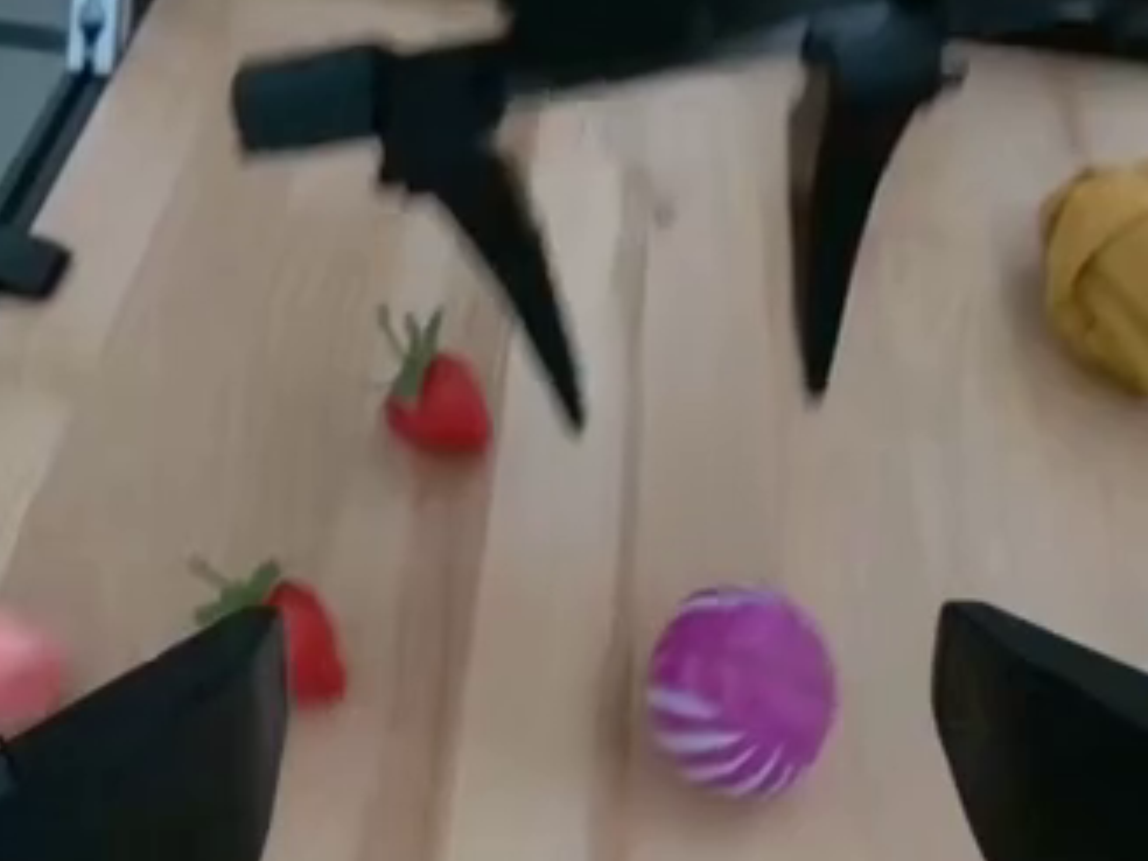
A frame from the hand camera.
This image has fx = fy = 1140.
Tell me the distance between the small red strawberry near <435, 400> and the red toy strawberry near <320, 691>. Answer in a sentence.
The real-world distance between the small red strawberry near <435, 400> and the red toy strawberry near <320, 691> is approximately 102 mm.
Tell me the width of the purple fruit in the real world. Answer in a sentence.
In reality, the purple fruit is 49 mm wide.
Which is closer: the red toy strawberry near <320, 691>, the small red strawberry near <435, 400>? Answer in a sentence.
The nearer to the camera, of the red toy strawberry near <320, 691> and the small red strawberry near <435, 400>, is the red toy strawberry.
